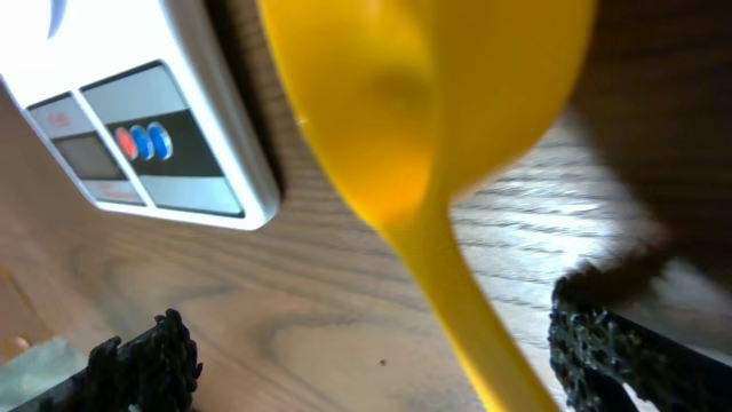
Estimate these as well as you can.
Comparing the point at (84, 287) and the point at (420, 34), the more distant object is the point at (84, 287).
Between the point at (542, 153) and the point at (507, 291), the one that lies farther from the camera is the point at (507, 291).
From the camera's viewpoint, the farther of the point at (241, 40) and the point at (587, 97) is the point at (241, 40).
The camera depth at the point at (589, 219) is 8.1 cm.
